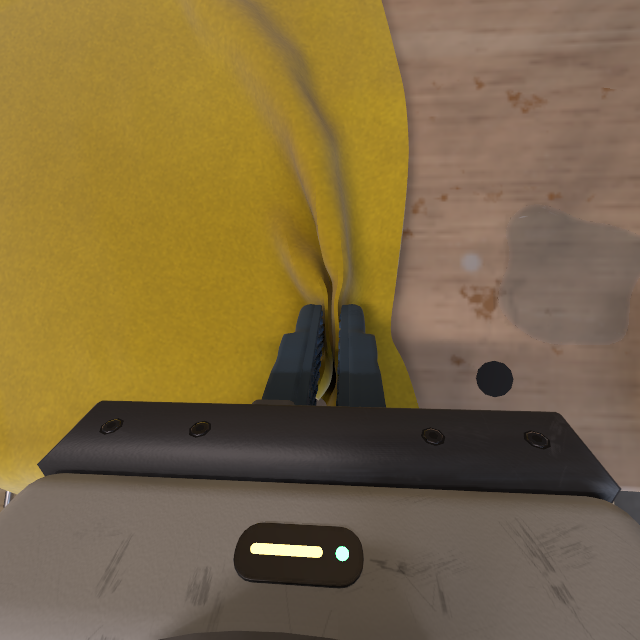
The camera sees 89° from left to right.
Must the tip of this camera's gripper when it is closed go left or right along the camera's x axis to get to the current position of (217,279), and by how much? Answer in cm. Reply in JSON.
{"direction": "left", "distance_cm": 6.3}

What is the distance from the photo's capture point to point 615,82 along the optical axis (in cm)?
17.4

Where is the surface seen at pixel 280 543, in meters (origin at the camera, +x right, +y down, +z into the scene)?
(-0.006, 0.034, 0.049)

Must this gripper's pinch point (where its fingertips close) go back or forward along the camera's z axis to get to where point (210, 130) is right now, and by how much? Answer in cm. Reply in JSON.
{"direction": "forward", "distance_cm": 2.2}

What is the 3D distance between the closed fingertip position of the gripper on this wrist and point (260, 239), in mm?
62

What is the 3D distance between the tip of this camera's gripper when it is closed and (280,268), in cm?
4.2

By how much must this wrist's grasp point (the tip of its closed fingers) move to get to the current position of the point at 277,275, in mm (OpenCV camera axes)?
(-29, -25, 13)

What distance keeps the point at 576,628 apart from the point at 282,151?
19.6 cm

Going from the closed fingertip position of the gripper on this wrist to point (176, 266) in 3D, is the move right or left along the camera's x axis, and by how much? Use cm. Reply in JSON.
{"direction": "left", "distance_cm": 8.7}

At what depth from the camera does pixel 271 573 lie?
45mm

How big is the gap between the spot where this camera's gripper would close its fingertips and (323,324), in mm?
8

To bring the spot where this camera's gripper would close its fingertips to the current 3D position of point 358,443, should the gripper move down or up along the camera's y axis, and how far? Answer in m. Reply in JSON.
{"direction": "down", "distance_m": 0.025}

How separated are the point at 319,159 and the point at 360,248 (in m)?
0.048

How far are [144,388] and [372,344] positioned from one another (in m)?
0.133

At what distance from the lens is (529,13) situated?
0.592 feet

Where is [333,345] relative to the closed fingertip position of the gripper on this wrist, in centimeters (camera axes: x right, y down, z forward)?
(0.0, 1.1, -0.9)

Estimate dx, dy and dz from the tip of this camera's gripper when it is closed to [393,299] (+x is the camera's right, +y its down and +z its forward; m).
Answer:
(0.033, -0.012, 0.006)

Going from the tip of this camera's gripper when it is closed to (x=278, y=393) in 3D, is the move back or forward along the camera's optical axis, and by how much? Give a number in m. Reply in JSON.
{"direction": "back", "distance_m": 0.064}

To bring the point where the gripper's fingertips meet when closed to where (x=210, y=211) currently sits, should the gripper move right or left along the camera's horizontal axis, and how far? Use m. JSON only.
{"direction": "left", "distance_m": 0.068}

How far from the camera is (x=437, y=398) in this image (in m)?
0.171
